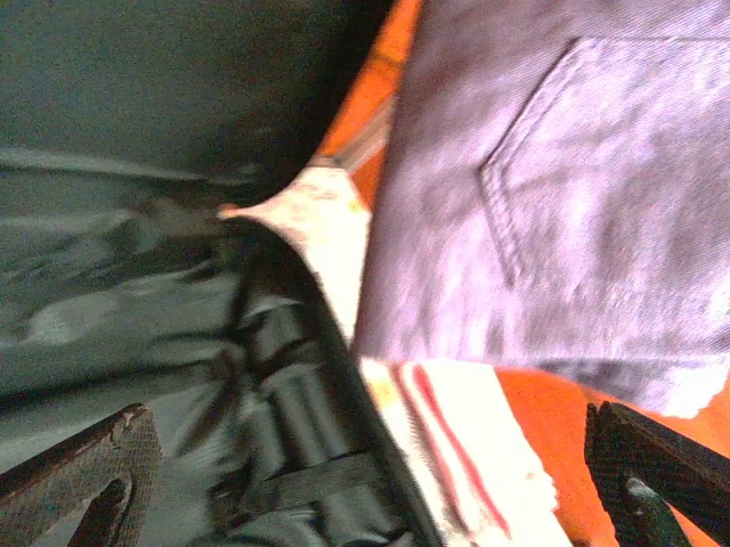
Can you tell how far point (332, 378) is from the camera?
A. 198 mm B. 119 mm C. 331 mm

C

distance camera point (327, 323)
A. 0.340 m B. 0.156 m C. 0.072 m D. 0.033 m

A

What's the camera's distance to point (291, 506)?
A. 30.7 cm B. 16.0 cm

A

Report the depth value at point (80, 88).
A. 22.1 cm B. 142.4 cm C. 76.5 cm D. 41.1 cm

A

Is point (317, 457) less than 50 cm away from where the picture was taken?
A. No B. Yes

B

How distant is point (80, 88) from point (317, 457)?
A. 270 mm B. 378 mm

A

